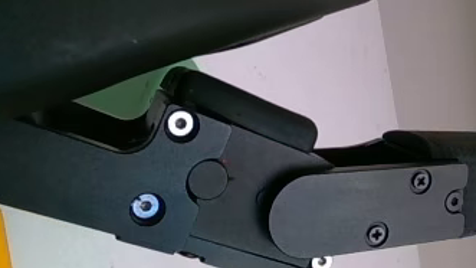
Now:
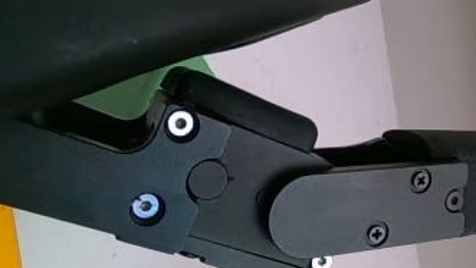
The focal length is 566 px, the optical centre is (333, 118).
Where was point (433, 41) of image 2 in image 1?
[432, 43]
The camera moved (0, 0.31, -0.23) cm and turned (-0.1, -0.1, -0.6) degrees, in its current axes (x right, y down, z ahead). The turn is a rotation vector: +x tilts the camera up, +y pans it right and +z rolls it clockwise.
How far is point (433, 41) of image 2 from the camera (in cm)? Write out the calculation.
In image 1: (432, 43)
Lens distortion: small
Corrected for the turn = (432, 43) rotated by (0.1, 0.1, 0.6) degrees = (434, 43)
Parallax in y = 43 − 41 = 2 px, too small to triangulate
Depth by eye ≈ 51.9 cm
